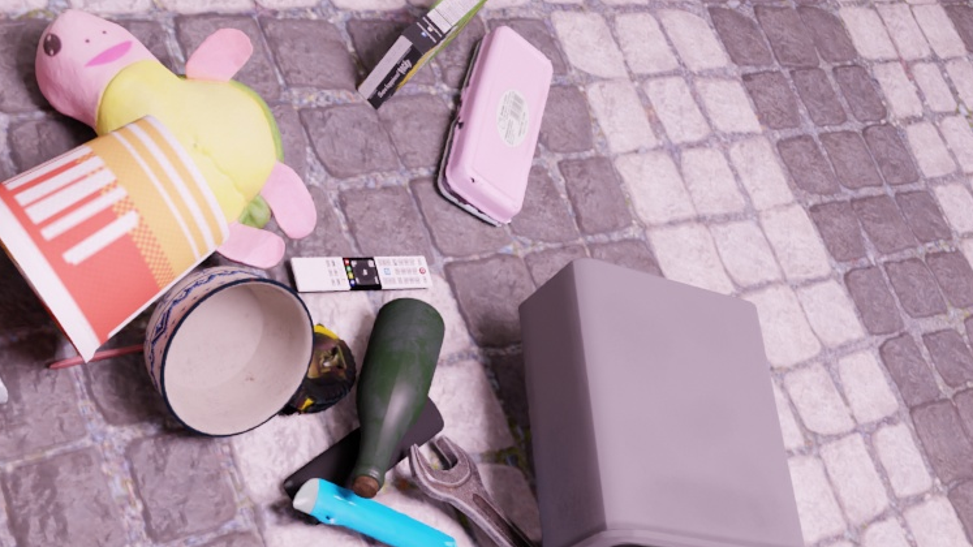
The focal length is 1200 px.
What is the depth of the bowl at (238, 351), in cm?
81.1
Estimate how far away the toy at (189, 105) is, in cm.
85.8
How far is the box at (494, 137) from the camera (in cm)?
107.5
